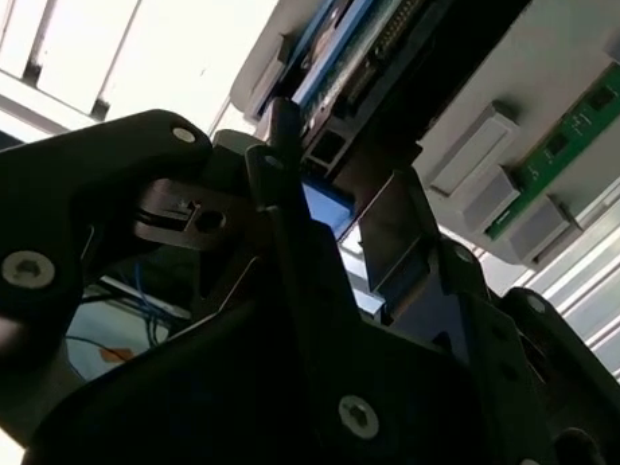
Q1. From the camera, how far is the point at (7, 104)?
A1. 28.8 cm

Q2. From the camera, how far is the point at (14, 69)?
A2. 27.6 cm

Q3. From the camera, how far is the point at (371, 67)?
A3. 11.8 cm

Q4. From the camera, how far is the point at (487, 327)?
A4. 9.4 cm

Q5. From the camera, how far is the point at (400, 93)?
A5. 12.0 cm

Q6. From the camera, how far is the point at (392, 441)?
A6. 6.6 cm

